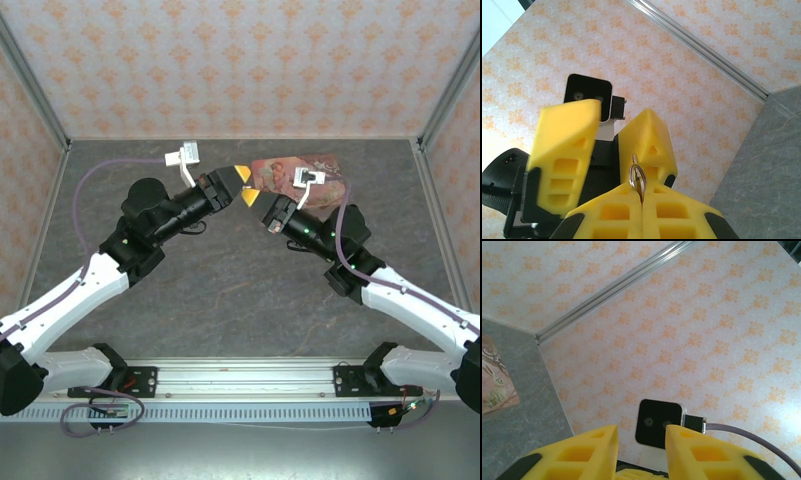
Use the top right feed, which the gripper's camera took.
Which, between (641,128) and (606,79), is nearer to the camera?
(641,128)

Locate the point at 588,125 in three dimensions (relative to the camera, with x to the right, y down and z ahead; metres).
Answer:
(-0.023, 0.003, 0.081)

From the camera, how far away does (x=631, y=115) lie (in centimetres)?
72.0

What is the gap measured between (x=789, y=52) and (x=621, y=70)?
1.797 feet

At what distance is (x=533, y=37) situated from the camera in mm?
706

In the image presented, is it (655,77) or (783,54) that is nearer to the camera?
(783,54)

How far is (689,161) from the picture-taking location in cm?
73.2

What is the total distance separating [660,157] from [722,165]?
734 mm

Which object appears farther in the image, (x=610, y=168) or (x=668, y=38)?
(x=668, y=38)

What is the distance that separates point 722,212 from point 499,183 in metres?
0.59

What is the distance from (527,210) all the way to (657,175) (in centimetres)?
6.9

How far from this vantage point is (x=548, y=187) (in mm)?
92

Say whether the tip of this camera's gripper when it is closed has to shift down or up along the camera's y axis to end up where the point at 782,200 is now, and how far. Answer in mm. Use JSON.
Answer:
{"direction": "down", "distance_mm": 153}

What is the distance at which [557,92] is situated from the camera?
69.0 centimetres

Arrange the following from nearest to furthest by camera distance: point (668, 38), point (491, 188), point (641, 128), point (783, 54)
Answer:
point (641, 128), point (491, 188), point (783, 54), point (668, 38)

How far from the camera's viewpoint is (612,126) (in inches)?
7.40

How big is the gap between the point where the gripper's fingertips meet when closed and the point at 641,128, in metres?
0.03

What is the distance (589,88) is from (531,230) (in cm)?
11.8

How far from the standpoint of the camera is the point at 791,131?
53.7 cm

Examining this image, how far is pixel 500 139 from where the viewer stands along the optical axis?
2.105 ft

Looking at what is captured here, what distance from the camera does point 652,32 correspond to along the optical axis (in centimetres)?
77.5

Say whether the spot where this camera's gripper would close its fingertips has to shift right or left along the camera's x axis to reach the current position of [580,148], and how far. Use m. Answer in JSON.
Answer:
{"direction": "left", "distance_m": 0.028}

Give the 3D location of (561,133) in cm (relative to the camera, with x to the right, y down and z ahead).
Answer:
(-3.6, 0.7, 8.4)

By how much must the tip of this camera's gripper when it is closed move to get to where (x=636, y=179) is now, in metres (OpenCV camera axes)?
(-0.003, -0.007, -0.006)

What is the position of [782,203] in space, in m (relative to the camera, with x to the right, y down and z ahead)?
(0.313, 0.191, 0.433)

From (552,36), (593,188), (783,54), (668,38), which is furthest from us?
(668,38)

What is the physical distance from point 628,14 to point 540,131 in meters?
0.80
